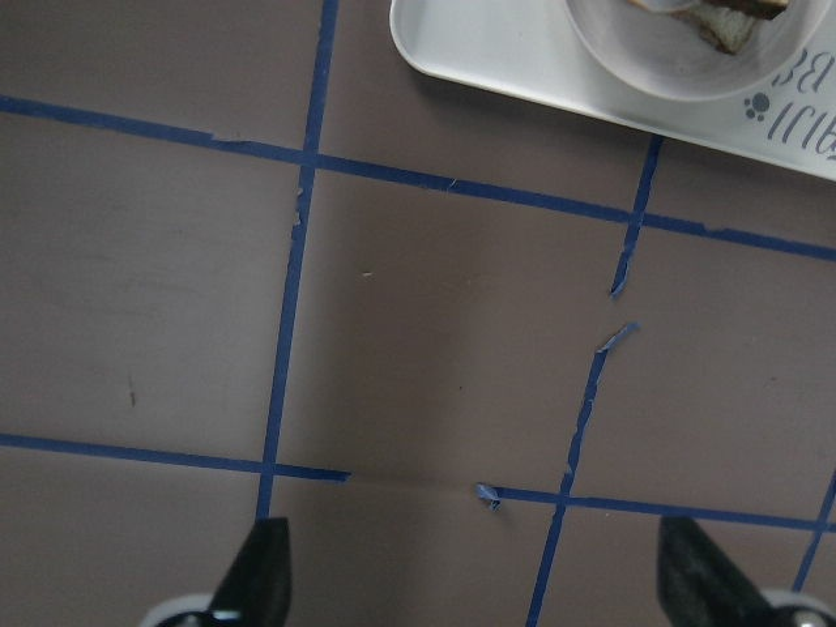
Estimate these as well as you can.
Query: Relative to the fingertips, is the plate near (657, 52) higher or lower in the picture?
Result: Higher
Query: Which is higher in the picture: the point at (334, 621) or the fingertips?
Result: The fingertips
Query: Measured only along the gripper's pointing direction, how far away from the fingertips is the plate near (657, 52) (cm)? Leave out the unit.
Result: 29
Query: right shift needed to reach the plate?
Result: Yes
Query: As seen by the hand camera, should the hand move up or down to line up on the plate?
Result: up
